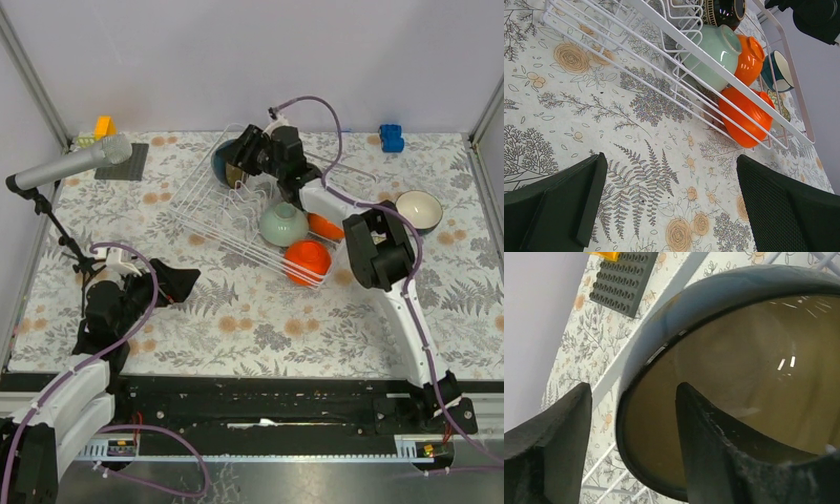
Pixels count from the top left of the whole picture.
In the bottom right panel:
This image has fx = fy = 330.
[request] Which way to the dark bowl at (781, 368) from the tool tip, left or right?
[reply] Right
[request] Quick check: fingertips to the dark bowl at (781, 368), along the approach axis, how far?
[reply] 0.016 meters
